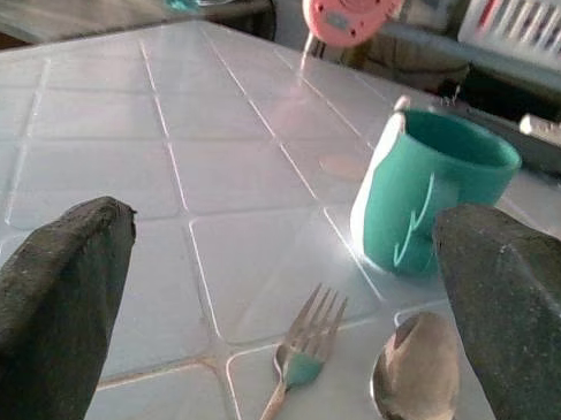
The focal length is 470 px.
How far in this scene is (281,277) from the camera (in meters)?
0.28

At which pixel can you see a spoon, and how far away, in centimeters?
[414, 381], 22.3 centimeters

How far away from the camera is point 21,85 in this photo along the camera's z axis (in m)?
0.41

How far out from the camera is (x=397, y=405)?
0.22 m

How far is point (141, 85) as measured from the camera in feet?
1.58

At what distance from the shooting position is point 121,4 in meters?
0.77

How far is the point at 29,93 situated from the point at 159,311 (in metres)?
0.28

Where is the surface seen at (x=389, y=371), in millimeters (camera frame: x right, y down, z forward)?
(52, 76, 225)

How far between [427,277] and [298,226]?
0.307ft

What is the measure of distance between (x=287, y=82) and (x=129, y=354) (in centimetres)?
47.2

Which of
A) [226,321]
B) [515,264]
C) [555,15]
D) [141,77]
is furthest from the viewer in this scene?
[555,15]

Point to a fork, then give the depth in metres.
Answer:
(294, 374), 0.225 metres

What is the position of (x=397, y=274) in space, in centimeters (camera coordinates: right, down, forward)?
(7.6, 4.2, 30.8)

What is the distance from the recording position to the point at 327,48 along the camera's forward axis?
78.2cm

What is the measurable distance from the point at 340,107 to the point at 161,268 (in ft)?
1.24

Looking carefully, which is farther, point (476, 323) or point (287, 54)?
point (287, 54)

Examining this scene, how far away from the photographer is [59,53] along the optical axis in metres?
0.51

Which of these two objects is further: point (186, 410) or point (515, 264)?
point (186, 410)

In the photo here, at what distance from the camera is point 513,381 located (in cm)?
7.6
